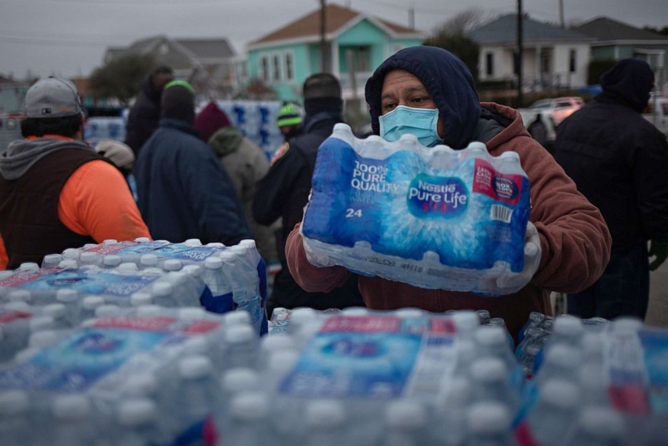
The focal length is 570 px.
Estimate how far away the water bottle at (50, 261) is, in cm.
194.7
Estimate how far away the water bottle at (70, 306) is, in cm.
148.4
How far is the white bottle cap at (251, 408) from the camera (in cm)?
96.7
